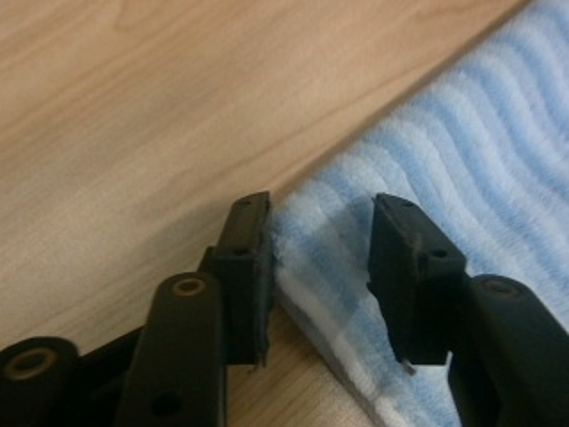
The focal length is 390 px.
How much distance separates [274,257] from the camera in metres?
0.096

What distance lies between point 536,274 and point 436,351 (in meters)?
0.055

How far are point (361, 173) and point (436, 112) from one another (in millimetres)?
34

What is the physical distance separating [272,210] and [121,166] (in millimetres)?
52

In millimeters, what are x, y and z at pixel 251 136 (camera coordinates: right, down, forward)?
(-11, -25, 124)

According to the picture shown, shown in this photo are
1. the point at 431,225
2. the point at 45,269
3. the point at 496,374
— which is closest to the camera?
the point at 496,374

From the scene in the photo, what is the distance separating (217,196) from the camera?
120 millimetres

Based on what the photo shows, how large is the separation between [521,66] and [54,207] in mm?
161

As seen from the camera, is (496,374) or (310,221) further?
(310,221)

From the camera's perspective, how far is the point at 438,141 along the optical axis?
0.111m

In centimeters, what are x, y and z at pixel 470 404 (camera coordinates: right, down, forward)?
(3.2, 3.3, 6.6)

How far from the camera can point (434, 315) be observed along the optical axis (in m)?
0.075

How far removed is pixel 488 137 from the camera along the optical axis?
0.116 metres

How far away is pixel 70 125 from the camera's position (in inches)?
4.69

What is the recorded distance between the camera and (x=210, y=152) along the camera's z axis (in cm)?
12.2

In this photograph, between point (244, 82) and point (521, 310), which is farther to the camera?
point (244, 82)

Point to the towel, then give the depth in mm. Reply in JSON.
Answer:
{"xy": [514, 134], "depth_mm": 120}

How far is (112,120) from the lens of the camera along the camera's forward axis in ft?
0.396
